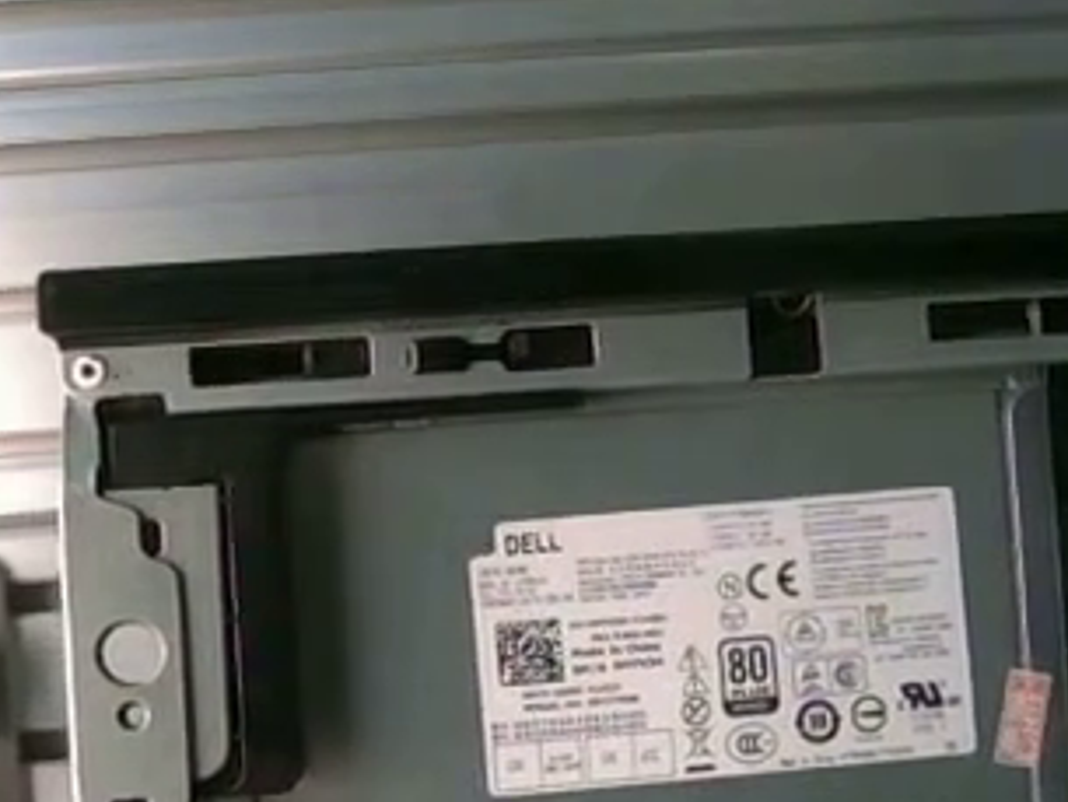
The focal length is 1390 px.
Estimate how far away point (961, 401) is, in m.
0.219
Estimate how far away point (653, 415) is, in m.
0.217
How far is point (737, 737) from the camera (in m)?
0.217
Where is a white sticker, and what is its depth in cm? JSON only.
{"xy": [716, 642], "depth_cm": 21.7}
